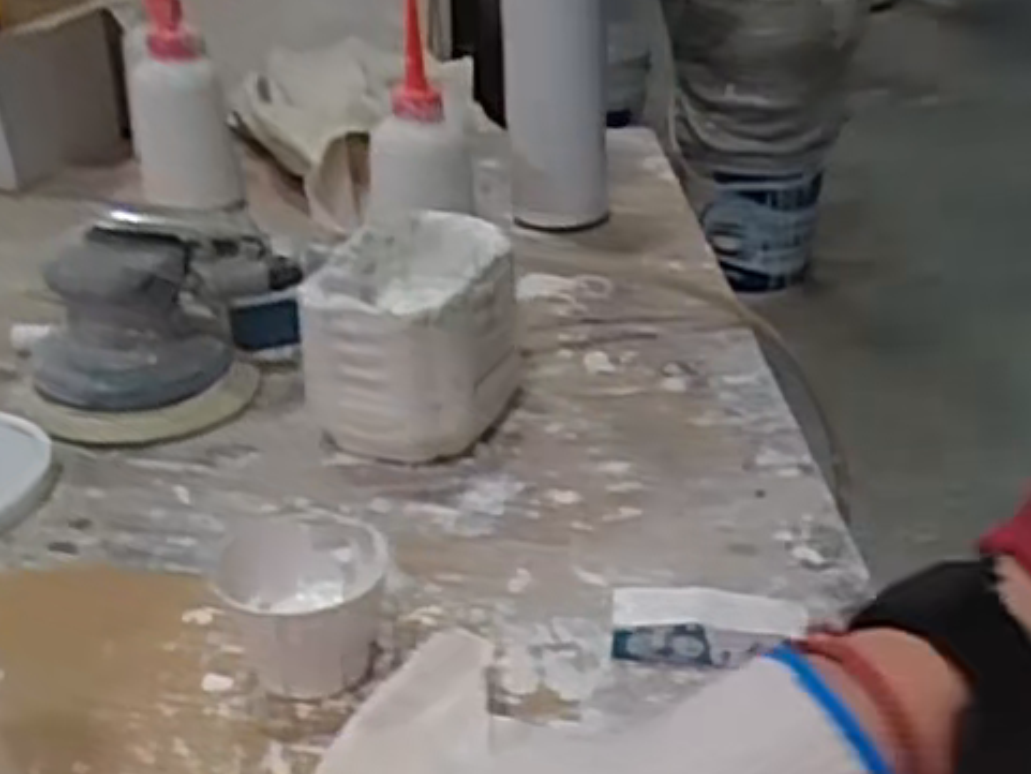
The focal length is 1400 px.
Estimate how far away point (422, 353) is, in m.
0.644
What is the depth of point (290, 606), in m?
0.510
